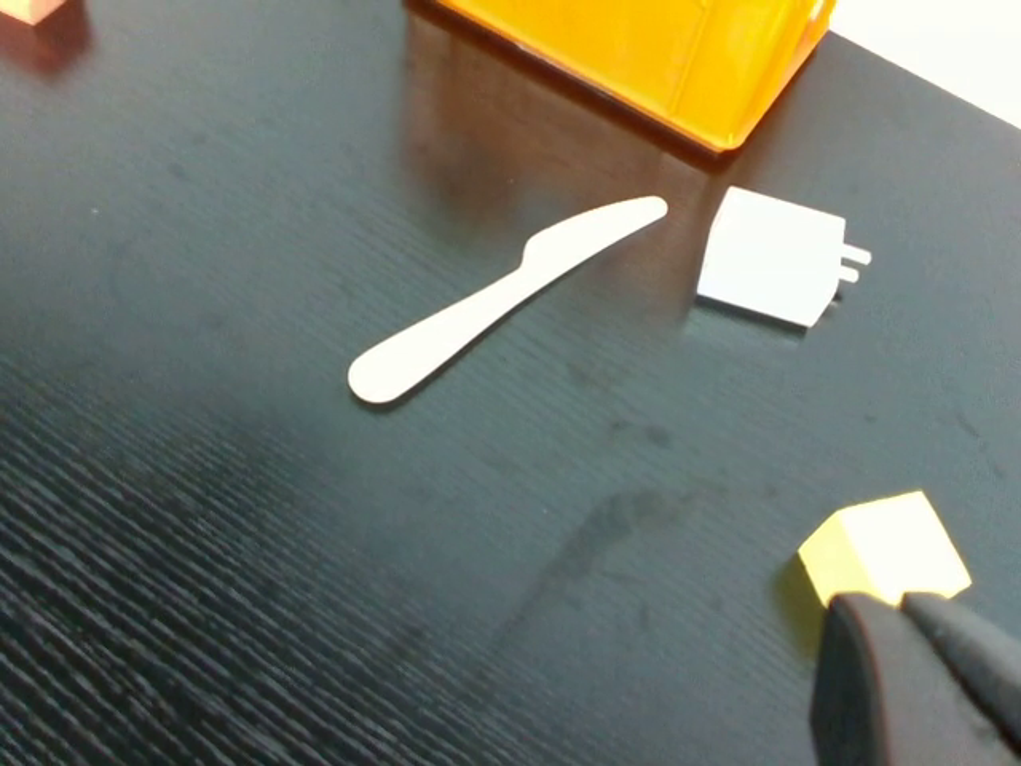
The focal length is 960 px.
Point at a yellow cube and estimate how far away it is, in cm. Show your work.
Pixel: (886, 548)
Endpoints: (806, 572), (949, 540)
Size in the image = sqrt((949 - 806)**2 + (572 - 540)**2) = 147 px
Physical size ~ 5.0 cm
Depth = focal length * physical size / size in the image = 960 * 5.0 / 147 = 32.7 cm
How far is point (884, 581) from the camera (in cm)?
32.1
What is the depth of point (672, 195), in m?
0.451
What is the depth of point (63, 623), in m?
0.311
